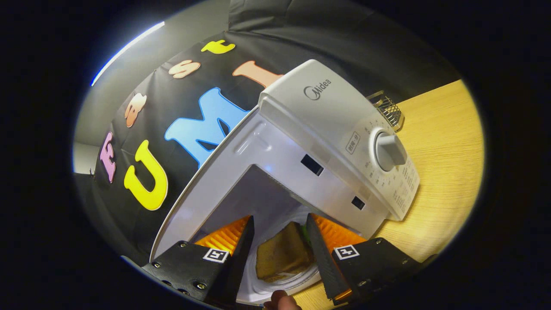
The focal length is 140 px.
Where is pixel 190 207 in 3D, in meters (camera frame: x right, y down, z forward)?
(-0.072, 0.044, 0.092)

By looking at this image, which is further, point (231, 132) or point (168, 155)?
point (168, 155)

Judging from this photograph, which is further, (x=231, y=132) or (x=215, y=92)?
(x=215, y=92)

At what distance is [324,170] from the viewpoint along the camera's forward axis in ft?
0.38

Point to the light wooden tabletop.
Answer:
[439,172]

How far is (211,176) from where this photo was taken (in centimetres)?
9.7

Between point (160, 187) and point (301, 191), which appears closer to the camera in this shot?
point (301, 191)

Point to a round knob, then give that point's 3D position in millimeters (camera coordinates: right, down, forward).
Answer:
(389, 150), at (96, -10, 96)

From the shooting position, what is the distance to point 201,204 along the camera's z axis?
0.310ft

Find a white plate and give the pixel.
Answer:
[301,280]

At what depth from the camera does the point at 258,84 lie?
1.796 ft

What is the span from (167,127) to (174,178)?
265 millimetres

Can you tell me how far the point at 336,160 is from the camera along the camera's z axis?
0.10 metres

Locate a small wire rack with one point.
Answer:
(389, 110)

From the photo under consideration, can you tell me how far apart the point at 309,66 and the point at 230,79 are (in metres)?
0.62

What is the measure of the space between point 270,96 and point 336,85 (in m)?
0.06

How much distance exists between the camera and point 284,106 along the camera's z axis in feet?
0.28

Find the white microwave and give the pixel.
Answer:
(327, 129)

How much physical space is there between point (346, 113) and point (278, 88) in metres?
0.06

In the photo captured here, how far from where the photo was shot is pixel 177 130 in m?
0.48

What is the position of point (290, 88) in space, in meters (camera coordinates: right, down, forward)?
(0.008, -0.057, 0.086)

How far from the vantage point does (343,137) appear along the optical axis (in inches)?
3.64
